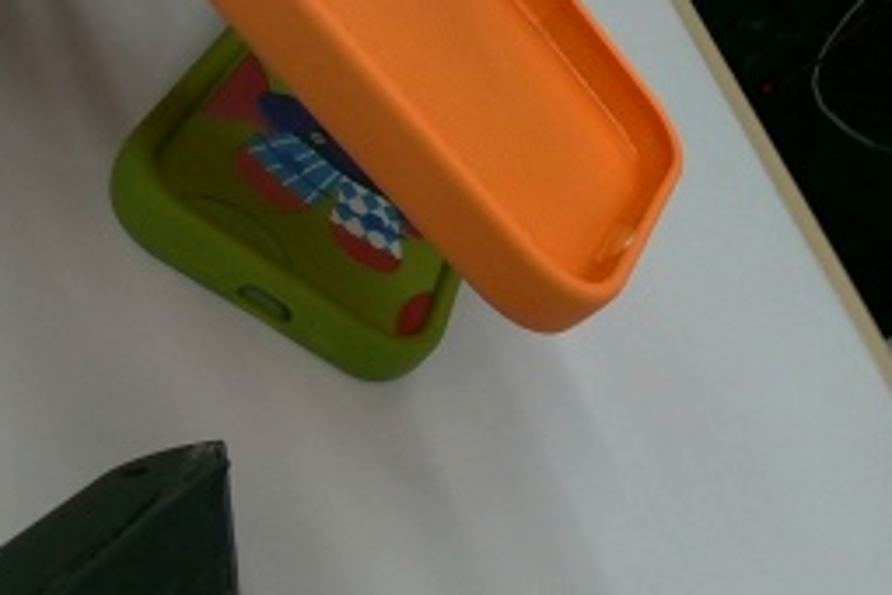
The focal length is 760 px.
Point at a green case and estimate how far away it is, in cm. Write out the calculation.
Location: (302, 215)
Opposite edges: (157, 106), (404, 374)
Apparent size = sqrt((404 - 157)**2 + (374 - 106)**2) = 364 px
True size ~ 7.3 cm
Depth = focal length * true size / apparent size = 760 * 7.3 / 364 = 15.2 cm
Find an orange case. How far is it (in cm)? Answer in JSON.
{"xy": [463, 124], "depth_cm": 12.3}
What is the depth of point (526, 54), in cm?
14.3
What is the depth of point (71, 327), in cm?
13.6
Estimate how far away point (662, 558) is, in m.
0.216
